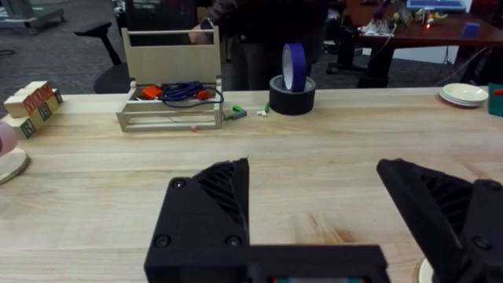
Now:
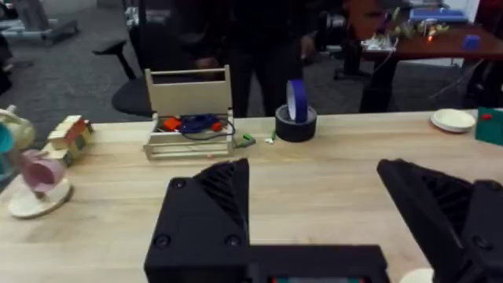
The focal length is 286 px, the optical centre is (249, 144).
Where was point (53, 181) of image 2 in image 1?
[2, 148]
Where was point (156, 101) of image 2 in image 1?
[134, 67]
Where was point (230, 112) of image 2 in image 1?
[219, 81]
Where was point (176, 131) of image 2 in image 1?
[156, 99]
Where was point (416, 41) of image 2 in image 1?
[414, 28]
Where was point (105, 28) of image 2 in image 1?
[93, 19]
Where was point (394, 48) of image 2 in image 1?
[392, 34]
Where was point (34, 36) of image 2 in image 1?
[17, 24]
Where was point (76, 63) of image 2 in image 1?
[61, 52]
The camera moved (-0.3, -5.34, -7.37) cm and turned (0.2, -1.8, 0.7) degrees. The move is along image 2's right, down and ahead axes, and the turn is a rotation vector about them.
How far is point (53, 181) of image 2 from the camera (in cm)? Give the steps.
In image 1: (2, 148)
Lens distortion: small
Without the rotation = (2, 148) rotated by (-0.2, 1.8, -0.7) degrees = (17, 152)
Shift in x = 17 - 53 = -36 px
Pixels from centre = 17 - 249 = -232 px
Depth = (focal length · move right - pixels from centre · move ahead) / shift = (286 · (-0.3) - (-232) · (-7.37)) / (-36) = (-85.8 - 1709.84) / (-36) = -1795.64 / (-36) = 49.9 cm
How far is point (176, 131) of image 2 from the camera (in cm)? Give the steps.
In image 1: (156, 99)
Lens distortion: small
Without the rotation = (156, 99) rotated by (-0.2, 1.8, -0.7) degrees = (165, 102)
Shift in y = 102 - 131 = -29 px
Pixels from centre = 102 - 144 = -42 px
Depth = (focal length · move down - pixels from centre · move ahead) / shift = (286 · (-5.34) - (-42) · (-7.37)) / (-29) = (-1527.24 - 309.54) / (-29) = -1836.78 / (-29) = 63.3 cm
